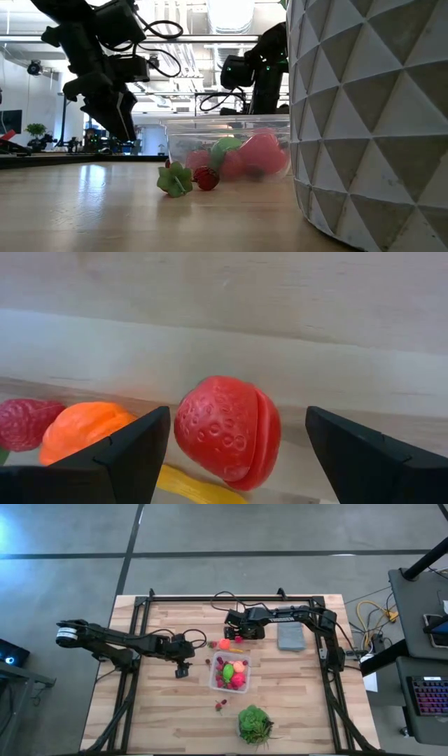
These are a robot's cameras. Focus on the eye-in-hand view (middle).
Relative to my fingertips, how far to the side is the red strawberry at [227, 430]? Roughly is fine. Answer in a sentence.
I'd say 1 cm to the left.
